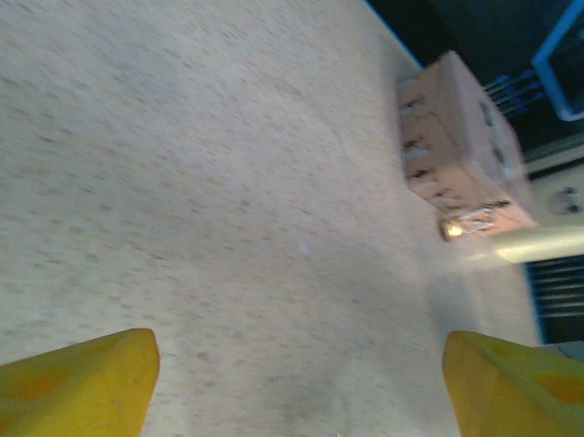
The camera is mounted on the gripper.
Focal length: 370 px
Q: distance camera the padlock near column 454, row 227
(a) 0.26 m (b) 0.48 m
A: (b) 0.48 m
Q: Is the surface at column 165, row 114 further away from the camera than the surface at column 329, row 183?
(a) No (b) Yes
A: (a) No
Q: From the viewpoint of this shot, is the surface at column 389, row 98 under 0.2 m away?
(a) No (b) Yes
A: (a) No
Q: how far the surface at column 329, row 183 from the padlock near column 454, row 227
(a) 0.06 m (b) 0.12 m (c) 0.24 m (d) 0.46 m
A: (c) 0.24 m
Q: Give the depth of the surface at column 106, row 265 relative to the camera.
(a) 0.28 m (b) 0.18 m (c) 0.12 m
A: (b) 0.18 m
